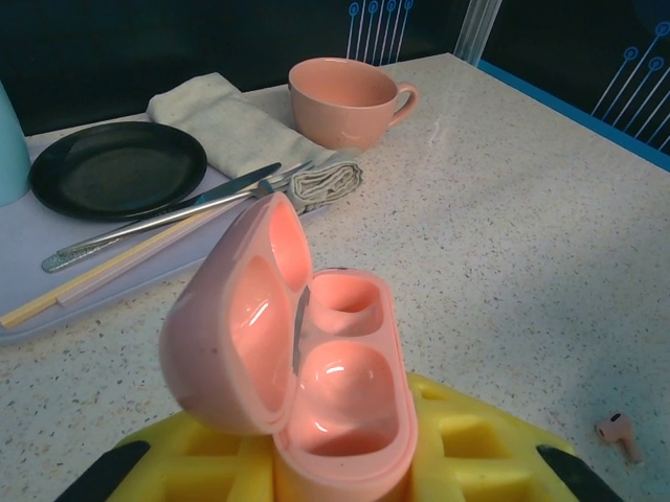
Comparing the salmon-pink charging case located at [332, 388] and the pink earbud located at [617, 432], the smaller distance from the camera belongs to the salmon-pink charging case.
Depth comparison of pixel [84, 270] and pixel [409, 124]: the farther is pixel [409, 124].
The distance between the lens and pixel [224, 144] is 16 inches.
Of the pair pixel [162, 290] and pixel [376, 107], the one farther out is pixel [376, 107].
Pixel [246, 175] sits 16 inches from the camera.
